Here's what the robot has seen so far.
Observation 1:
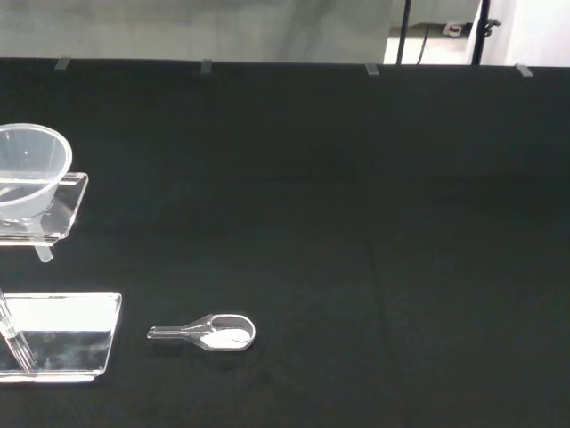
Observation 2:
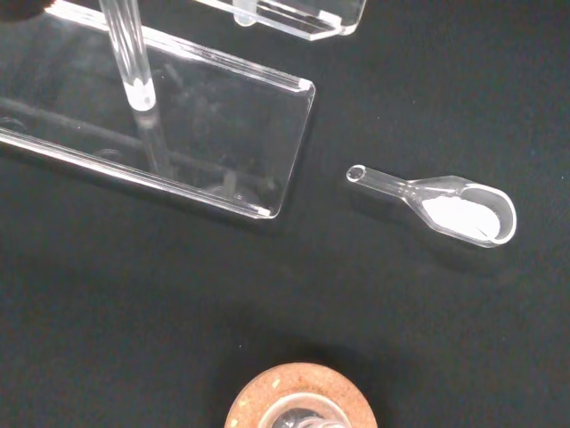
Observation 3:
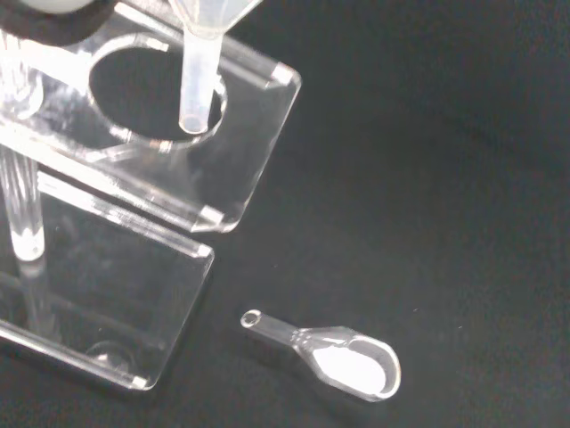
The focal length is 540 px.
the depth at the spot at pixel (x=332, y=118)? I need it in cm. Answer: It's about 46.0 centimetres away.
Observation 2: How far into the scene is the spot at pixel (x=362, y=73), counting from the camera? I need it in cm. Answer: I'd estimate 36.4 centimetres.
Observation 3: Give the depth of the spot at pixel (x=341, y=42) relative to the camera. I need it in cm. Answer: 51.2 centimetres from the camera.
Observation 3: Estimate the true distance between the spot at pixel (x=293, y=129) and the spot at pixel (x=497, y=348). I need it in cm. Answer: Roughly 22.5 centimetres.
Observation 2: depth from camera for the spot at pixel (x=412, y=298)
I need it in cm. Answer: That's 32.5 centimetres.
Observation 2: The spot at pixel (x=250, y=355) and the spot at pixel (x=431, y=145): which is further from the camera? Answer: The spot at pixel (x=431, y=145), by depth.
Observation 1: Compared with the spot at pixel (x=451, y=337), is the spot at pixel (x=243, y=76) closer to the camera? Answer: Nope
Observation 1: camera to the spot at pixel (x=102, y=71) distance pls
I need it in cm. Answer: Looks like 93.7 centimetres.
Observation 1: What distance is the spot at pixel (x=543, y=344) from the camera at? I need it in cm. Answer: Looks like 56.8 centimetres.
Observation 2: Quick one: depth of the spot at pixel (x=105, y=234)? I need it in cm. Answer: Around 31.1 centimetres.
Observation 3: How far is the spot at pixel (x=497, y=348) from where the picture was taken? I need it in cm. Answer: Approximately 39.8 centimetres.
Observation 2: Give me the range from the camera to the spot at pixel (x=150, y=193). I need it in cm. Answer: Looks like 32.1 centimetres.
